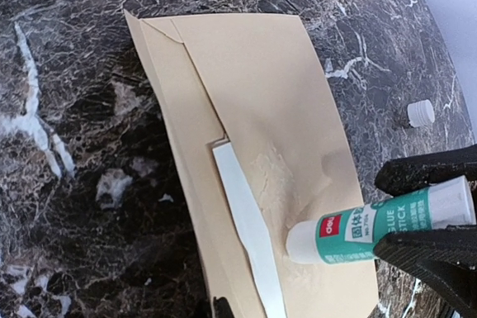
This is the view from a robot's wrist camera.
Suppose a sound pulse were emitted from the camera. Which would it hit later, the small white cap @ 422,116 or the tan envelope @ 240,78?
The small white cap

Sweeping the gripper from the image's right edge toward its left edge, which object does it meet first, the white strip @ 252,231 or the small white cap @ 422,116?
The small white cap

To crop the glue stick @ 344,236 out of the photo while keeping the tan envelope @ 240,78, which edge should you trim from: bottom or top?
Bottom

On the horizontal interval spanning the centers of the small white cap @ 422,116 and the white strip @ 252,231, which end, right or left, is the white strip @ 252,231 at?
Left

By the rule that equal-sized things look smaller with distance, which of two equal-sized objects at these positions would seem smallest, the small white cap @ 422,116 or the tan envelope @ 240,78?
The small white cap

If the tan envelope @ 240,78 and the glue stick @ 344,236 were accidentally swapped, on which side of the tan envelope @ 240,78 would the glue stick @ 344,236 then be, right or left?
Left

